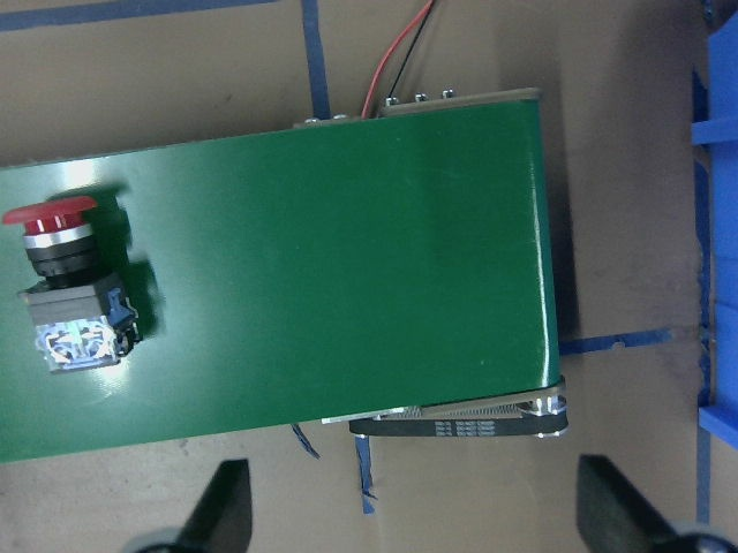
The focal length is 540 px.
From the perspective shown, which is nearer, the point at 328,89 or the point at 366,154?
the point at 366,154

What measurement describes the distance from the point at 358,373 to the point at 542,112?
198mm

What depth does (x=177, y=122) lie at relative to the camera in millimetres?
324

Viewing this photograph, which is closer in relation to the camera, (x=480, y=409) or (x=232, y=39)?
(x=480, y=409)

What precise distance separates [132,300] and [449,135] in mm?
179

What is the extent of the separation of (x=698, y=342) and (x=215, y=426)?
1.039ft

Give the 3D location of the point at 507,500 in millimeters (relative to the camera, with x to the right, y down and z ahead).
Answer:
(96, 157, 376)

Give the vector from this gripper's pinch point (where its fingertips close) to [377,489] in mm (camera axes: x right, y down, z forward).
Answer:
(-7, 89, 210)

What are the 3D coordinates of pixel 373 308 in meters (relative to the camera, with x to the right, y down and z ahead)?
(0.001, 0.016, 0.278)

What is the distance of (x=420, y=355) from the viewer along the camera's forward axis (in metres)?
0.28

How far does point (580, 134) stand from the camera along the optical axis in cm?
33.8

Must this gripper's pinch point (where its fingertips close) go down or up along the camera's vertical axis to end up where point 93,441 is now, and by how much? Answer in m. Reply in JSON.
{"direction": "down", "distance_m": 0.029}

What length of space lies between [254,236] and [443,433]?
0.15m

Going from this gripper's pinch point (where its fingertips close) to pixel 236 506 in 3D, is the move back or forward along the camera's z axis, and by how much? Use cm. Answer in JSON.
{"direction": "back", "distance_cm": 2.9}

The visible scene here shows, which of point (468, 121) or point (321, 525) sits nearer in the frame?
point (468, 121)

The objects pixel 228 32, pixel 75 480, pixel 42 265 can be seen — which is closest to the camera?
pixel 42 265

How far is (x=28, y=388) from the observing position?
27.6 cm

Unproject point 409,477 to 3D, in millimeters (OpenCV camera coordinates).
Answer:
(27, 139, 370)

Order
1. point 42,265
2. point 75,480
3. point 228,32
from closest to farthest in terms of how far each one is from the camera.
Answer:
point 42,265, point 228,32, point 75,480

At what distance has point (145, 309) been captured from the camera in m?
0.27

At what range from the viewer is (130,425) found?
0.917ft

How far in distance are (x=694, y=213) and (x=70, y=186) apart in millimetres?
369

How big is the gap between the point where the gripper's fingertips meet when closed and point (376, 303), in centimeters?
12.5

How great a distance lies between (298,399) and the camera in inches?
11.09

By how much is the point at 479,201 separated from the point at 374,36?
12.9 cm

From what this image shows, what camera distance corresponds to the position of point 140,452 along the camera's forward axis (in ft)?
1.18

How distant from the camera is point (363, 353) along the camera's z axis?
11.04 inches
